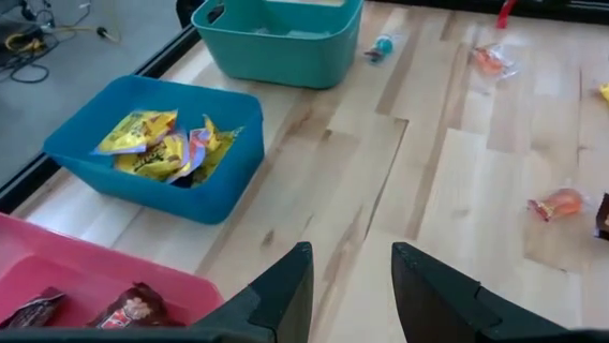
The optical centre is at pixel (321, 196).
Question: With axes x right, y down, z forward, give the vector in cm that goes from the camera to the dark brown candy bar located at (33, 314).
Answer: (-22.6, 9.3, 27.0)

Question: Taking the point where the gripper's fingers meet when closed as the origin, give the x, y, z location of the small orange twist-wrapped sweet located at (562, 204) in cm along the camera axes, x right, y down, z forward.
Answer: (20.9, -1.2, 20.4)

